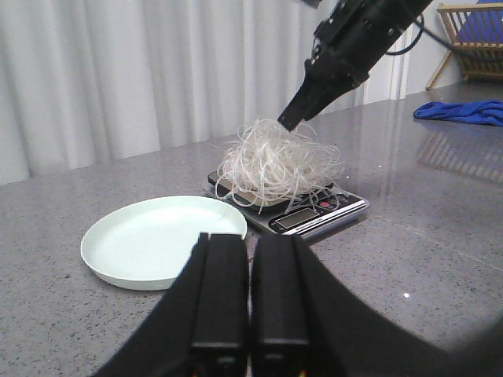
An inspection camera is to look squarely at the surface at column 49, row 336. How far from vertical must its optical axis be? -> roughly 0 degrees
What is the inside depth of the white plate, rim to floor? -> roughly 1.8 centimeters
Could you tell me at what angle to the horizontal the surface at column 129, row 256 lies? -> roughly 2 degrees
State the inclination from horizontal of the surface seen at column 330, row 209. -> roughly 4 degrees
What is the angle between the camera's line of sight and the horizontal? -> roughly 24 degrees
